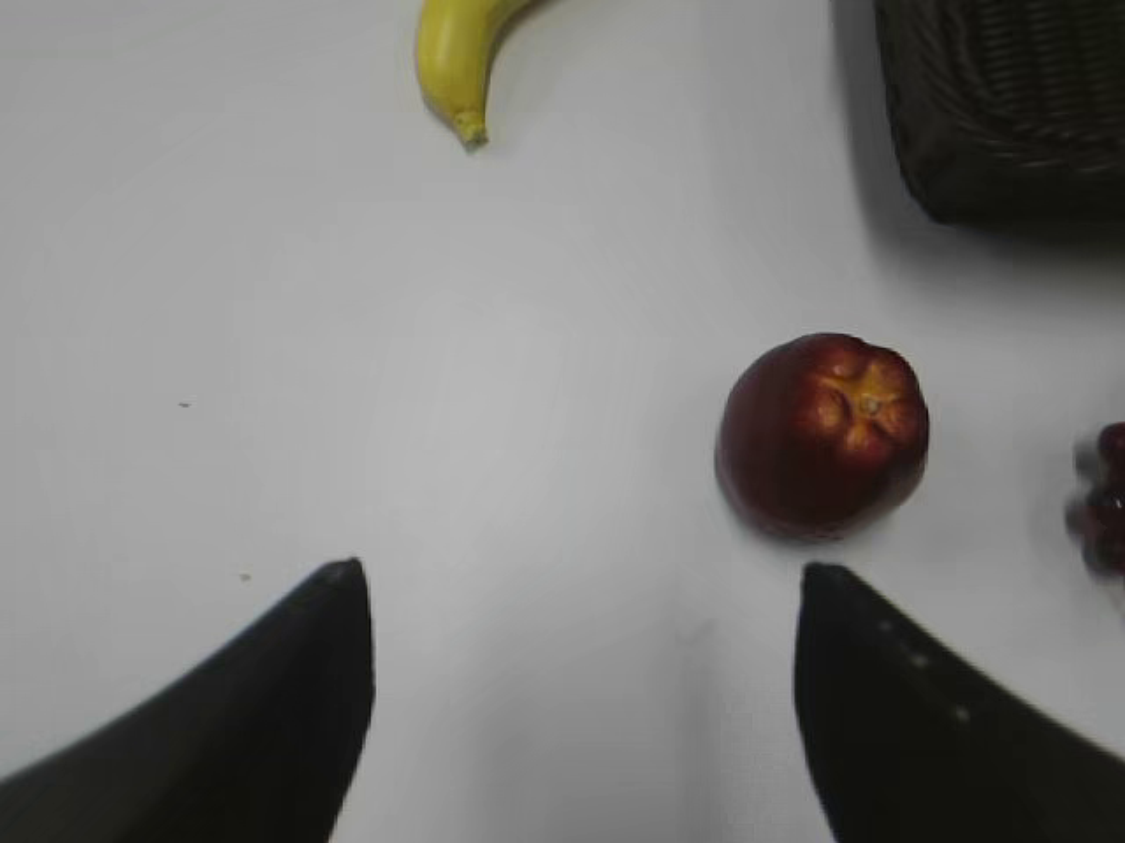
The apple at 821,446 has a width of 7.5 centimetres.
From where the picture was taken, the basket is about 29.1 centimetres away.
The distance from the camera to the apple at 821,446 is 28.3 centimetres.
